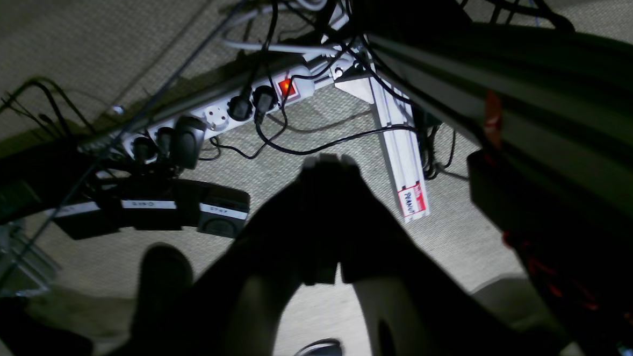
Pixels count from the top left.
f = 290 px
### How big is the depth gap between the surface at column 435, row 190 and the aluminium frame leg seen at column 400, row 149, in centimeters?
Along the optical axis, the surface at column 435, row 190 lies beyond the aluminium frame leg seen at column 400, row 149 by 9.3 cm.

### What distance separates the white power strip seen at column 216, row 116 from the camera, in centimeters?
Relative to the camera, the white power strip seen at column 216, row 116 sits at a depth of 47.8 cm.

### What distance is the surface at column 13, row 28 from the camera at, in centimeters?
Judging by eye, the surface at column 13, row 28 is 43.7 cm from the camera.

### What depth would a depth sensor at the camera report for the surface at column 340, row 75, in centimeters?
From the viewpoint of this photo, the surface at column 340, row 75 is 48.1 cm away.

### Give me the range from the camera to the surface at column 164, row 35. (in centimeters)
From where the picture was taken, the surface at column 164, row 35 is about 45.9 cm away.

### If you measured straight from the white power strip seen at column 216, row 116 to the aluminium frame leg seen at column 400, row 149 with a ruler, what would you get, in centimeters?
Measured point to point, the white power strip seen at column 216, row 116 and the aluminium frame leg seen at column 400, row 149 are 35.8 cm apart.

### How far is the surface at column 272, row 27 from where the picture was taken, in centimeters?
Along the camera's viewing axis, the surface at column 272, row 27 is 45.8 cm out.

### Distance of the surface at column 106, row 74 from the lens, in centimeters?
The image puts the surface at column 106, row 74 at a depth of 48.2 cm.

